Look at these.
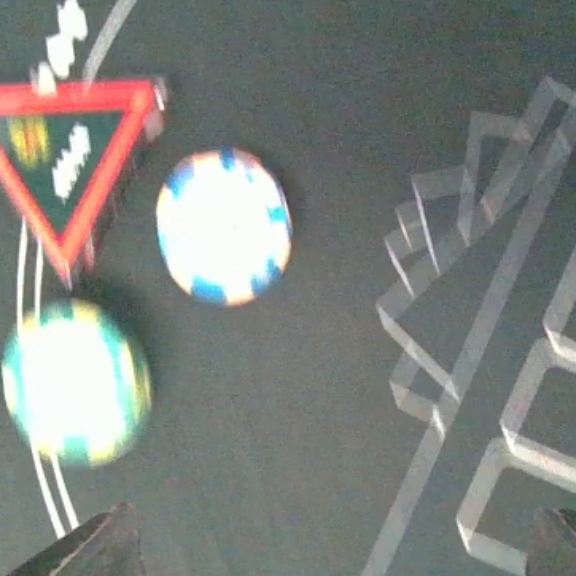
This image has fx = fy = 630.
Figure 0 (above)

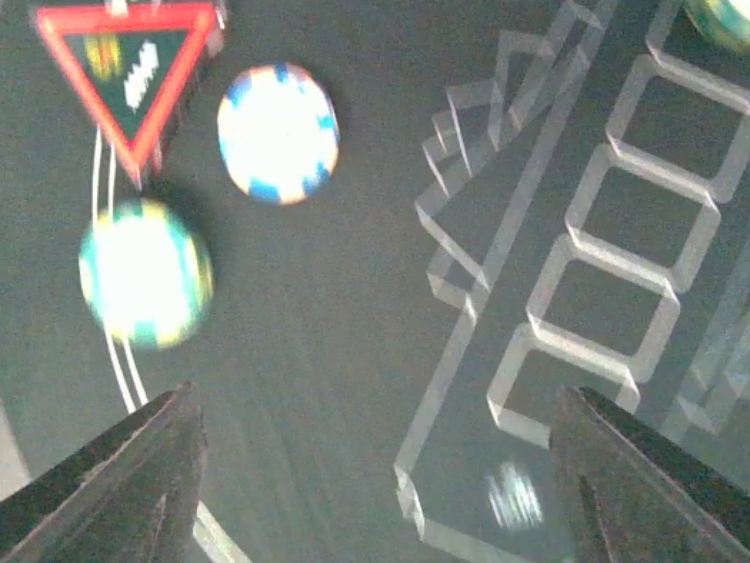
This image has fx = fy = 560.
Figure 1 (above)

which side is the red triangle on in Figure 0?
left
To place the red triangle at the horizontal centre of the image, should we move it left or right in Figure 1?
right
